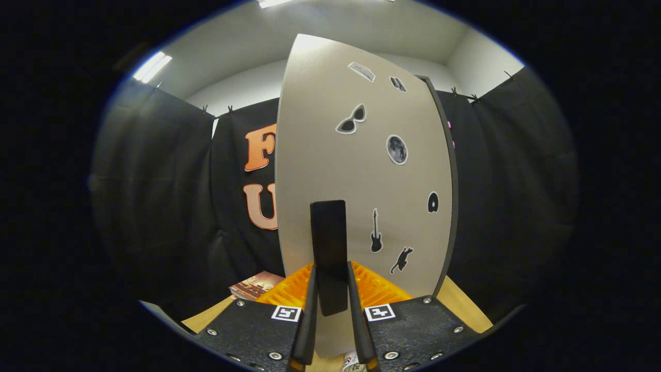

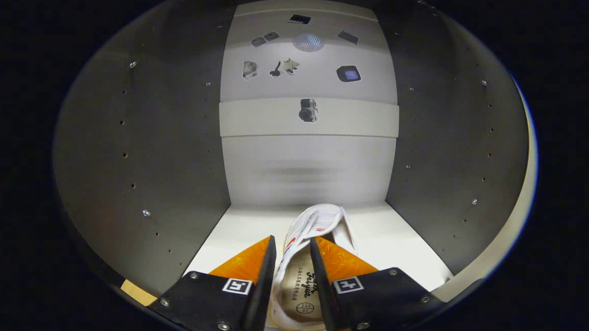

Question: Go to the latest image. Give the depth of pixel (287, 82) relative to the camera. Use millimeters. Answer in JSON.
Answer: {"value_mm": 277}

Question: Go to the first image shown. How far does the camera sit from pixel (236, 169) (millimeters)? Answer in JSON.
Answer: {"value_mm": 653}

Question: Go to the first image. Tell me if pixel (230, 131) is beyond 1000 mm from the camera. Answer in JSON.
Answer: {"value": false}

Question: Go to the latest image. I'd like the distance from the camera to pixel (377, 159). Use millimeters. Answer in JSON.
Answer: {"value_mm": 311}

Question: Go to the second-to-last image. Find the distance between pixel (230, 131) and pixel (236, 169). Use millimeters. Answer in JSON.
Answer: {"value_mm": 240}

